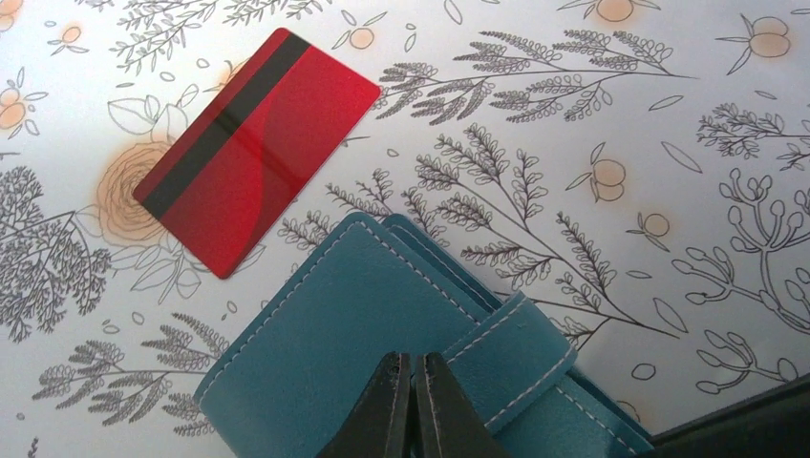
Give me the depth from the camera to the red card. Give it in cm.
Approx. 14.7 cm.

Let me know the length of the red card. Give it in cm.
Approx. 8.5 cm.

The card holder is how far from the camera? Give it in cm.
Approx. 10.7 cm.

